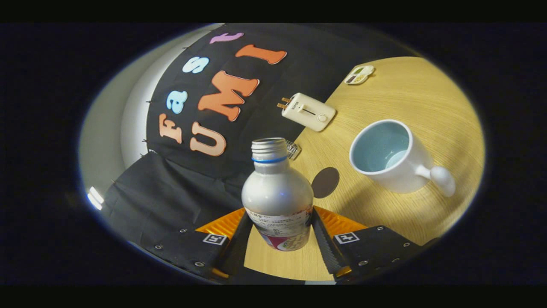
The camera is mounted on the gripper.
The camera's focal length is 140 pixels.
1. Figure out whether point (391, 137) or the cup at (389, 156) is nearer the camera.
Point (391, 137) sits closer.
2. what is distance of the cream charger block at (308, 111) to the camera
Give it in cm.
42.9 cm from the camera.
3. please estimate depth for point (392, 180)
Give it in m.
0.114 m or so.
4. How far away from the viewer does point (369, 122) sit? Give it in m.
It's about 0.250 m away.
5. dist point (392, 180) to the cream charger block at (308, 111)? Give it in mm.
Looks like 378 mm.
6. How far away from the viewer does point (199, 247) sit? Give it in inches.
It's 2.1 in away.
